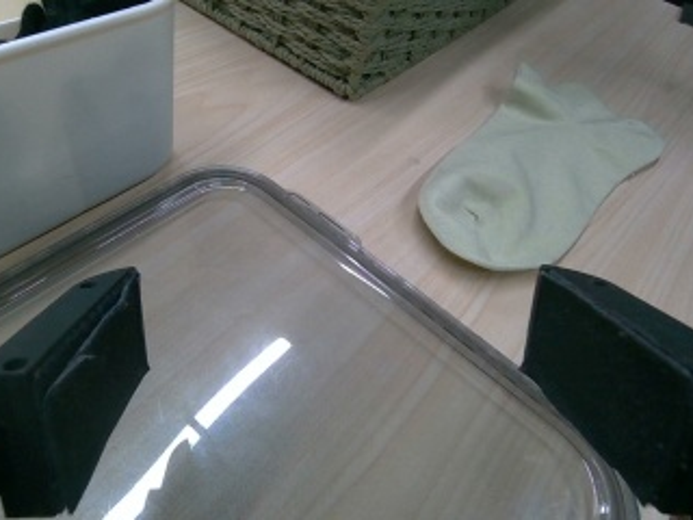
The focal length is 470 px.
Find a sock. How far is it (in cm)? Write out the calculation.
Location: (514, 191)
Endpoints: (478, 129), (588, 221)
Size in the image = sqrt((588 - 478)**2 + (221 - 129)**2) = 143 px
Actual size ~ 7.5 cm
Depth = focal length * actual size / size in the image = 470 * 7.5 / 143 = 24.7 cm
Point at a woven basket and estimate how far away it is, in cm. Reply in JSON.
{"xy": [349, 40], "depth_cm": 24.1}
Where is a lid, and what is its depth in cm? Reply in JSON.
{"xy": [325, 406], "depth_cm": 15.4}
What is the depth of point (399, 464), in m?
0.146
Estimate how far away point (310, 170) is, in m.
0.226
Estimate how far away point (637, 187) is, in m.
0.252
